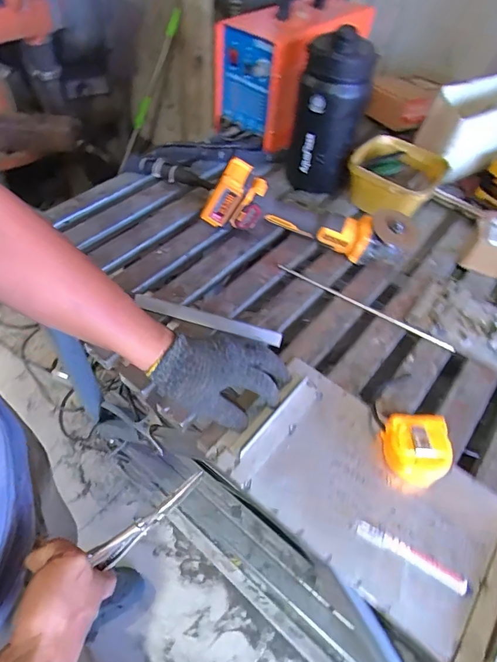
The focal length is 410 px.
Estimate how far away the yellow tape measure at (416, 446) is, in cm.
52.4
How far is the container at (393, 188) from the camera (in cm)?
83.6
